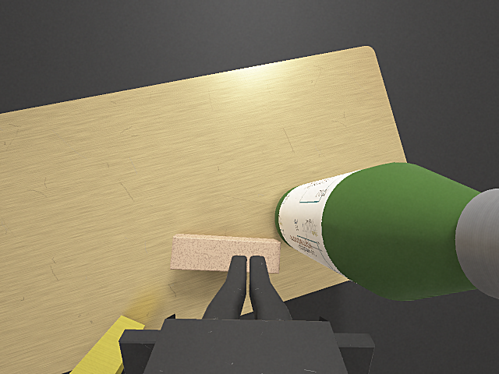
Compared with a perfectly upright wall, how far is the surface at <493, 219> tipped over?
0 degrees

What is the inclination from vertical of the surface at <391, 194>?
26 degrees

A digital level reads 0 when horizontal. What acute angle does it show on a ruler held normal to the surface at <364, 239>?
26 degrees

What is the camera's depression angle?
82 degrees

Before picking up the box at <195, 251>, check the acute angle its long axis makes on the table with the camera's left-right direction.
4 degrees

